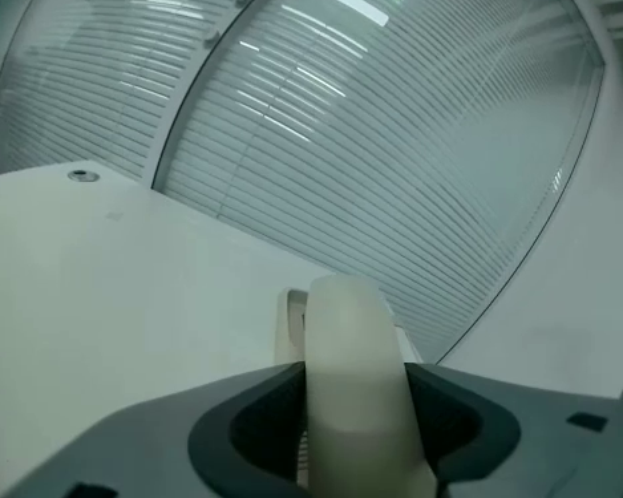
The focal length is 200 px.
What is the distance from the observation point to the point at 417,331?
60.7 cm

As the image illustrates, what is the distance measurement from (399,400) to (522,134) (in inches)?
30.63

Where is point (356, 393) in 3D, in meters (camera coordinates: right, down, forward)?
(0.016, 0.061, 0.070)

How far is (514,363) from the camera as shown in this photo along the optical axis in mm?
403

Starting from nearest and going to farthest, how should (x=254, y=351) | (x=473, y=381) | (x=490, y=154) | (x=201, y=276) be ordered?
(x=473, y=381)
(x=254, y=351)
(x=201, y=276)
(x=490, y=154)

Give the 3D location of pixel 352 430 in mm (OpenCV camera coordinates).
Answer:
(13, 72, 61)

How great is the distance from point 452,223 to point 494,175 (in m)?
0.20

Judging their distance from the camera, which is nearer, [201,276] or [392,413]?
[392,413]

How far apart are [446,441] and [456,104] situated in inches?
23.94

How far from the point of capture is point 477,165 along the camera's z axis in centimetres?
40.5

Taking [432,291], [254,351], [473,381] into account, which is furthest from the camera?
[432,291]

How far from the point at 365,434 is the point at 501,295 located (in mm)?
857

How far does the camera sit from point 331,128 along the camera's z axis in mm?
392

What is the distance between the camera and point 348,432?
0.06 meters

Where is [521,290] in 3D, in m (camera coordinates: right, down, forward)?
(0.762, 0.143, 0.476)

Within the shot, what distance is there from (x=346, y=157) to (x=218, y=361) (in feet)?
1.38

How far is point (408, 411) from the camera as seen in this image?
0.06 m

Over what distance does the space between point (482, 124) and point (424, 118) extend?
0.613ft

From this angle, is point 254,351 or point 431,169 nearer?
point 254,351

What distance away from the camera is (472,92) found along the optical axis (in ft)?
1.10

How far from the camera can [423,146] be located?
0.40 m

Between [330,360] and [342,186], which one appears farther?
[342,186]

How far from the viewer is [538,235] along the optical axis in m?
0.46
